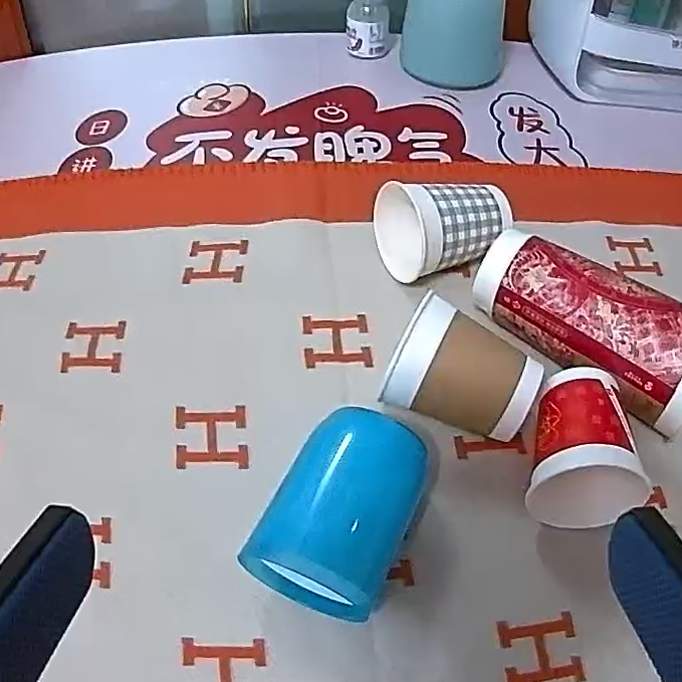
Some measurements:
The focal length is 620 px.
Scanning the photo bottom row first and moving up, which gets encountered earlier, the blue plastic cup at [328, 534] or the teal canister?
the blue plastic cup
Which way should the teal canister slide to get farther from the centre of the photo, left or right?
right
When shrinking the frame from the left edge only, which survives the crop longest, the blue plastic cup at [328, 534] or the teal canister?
the teal canister
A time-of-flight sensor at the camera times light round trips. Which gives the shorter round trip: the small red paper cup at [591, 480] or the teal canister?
the small red paper cup
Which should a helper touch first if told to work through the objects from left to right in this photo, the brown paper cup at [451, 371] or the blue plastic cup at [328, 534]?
the blue plastic cup
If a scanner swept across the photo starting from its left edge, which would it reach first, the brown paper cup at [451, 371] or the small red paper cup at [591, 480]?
the brown paper cup
